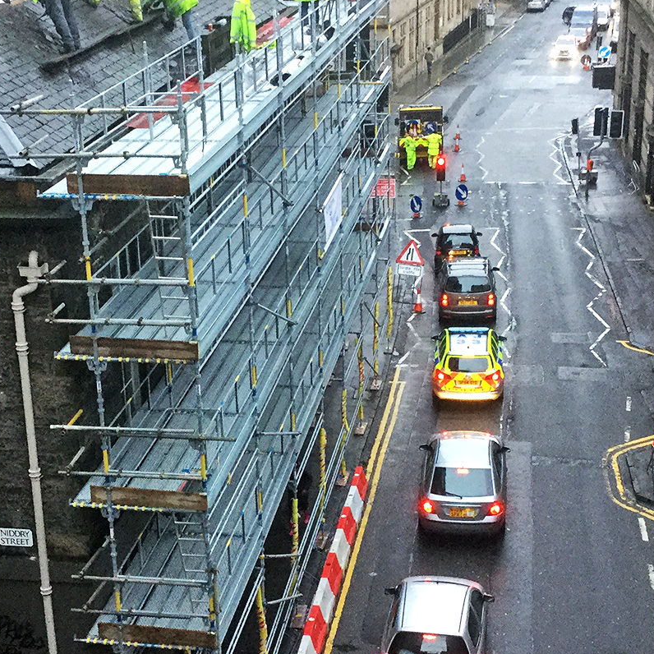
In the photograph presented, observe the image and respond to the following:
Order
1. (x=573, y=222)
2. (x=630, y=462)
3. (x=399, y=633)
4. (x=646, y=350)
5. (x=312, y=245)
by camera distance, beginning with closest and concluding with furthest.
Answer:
(x=399, y=633) → (x=312, y=245) → (x=630, y=462) → (x=646, y=350) → (x=573, y=222)

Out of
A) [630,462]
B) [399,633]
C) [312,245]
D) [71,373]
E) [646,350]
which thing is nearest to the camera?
[71,373]

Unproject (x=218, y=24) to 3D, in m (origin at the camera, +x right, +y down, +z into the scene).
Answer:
(-2.06, -5.69, 23.93)

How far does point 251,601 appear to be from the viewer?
18.1 metres

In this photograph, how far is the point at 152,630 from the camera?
15443mm

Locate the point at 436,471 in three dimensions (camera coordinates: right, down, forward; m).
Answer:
(2.15, 2.83, 24.68)

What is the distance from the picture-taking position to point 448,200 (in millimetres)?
49841

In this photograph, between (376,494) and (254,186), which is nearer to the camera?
(254,186)

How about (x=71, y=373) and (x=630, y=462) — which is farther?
(x=630, y=462)

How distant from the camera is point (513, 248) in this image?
44.3 m

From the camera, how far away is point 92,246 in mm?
15135

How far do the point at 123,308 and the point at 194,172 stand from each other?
96.7 inches

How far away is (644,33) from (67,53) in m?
37.5

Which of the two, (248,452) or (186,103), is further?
(248,452)

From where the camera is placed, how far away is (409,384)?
32617 mm

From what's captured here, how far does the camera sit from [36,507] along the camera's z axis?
52.2ft

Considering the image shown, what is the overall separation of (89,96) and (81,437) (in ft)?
17.8

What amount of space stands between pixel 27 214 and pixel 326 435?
12.6 meters

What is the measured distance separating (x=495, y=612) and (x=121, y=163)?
11.6 m

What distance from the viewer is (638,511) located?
25.7m

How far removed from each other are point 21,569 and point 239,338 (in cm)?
524

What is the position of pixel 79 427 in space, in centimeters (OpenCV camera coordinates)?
(-294, 119, 1481)

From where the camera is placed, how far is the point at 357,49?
27531mm
